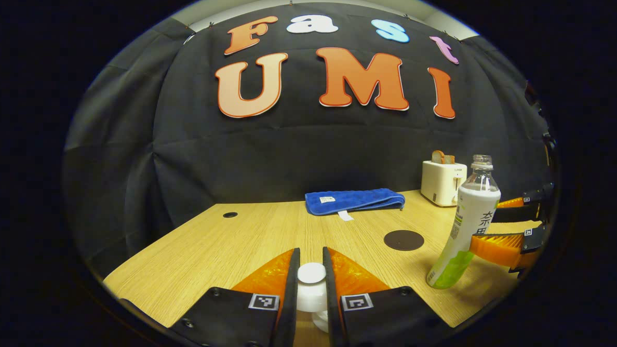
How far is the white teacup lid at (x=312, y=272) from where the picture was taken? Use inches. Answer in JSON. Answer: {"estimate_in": 4.0}
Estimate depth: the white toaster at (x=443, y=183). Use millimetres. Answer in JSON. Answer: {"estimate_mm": 395}
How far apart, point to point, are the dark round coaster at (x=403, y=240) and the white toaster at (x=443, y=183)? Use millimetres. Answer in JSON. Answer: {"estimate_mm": 277}
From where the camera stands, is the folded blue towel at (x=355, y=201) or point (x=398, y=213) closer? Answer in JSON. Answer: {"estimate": "point (x=398, y=213)"}
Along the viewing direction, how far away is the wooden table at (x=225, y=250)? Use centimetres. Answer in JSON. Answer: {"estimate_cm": 30.1}
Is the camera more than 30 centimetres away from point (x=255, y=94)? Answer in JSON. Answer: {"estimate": true}
